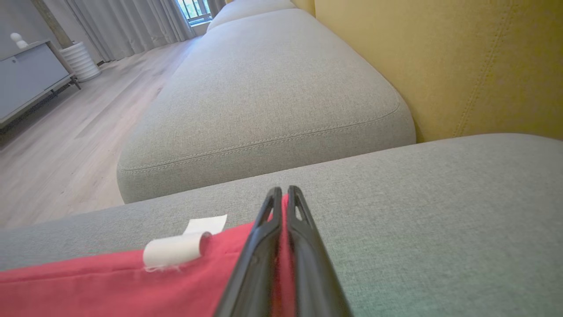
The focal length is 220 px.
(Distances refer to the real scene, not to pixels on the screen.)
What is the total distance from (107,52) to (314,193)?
3.983m

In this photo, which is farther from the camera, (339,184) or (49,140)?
(49,140)

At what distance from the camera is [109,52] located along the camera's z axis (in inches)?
112.60

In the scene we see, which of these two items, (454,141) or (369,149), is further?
(369,149)

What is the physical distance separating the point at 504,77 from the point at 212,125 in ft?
1.377

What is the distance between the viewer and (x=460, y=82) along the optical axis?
29.6 centimetres

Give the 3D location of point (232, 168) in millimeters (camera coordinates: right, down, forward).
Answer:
(-81, -12, 353)

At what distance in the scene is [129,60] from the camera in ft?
8.739

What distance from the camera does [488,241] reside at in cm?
14.3

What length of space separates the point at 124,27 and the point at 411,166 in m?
3.841

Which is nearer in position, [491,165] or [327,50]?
[491,165]

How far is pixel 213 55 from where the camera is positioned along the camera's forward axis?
2.100 feet

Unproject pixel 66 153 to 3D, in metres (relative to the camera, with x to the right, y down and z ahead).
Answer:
(-1.236, -0.126, 1.196)

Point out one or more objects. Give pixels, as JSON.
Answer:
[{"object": "curled white label", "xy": [176, 249]}]

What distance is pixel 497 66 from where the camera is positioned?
25.6cm

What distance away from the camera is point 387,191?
19.2cm

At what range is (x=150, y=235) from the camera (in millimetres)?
201

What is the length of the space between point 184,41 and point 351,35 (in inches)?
118.71
